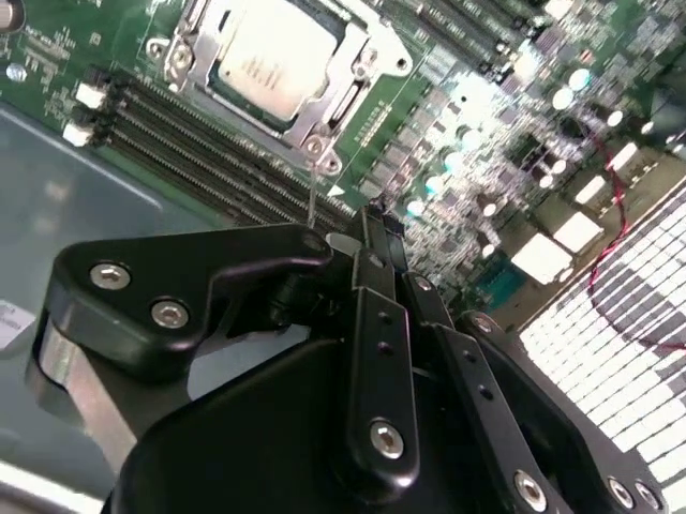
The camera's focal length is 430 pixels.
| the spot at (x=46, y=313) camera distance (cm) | 7 |
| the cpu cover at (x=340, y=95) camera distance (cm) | 19 |
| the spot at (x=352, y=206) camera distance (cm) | 22 |
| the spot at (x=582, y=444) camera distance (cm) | 9 |
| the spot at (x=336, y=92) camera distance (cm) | 19 |
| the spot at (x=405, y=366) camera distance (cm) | 8 |
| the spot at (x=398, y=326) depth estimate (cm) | 9 |
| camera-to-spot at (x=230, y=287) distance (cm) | 9 |
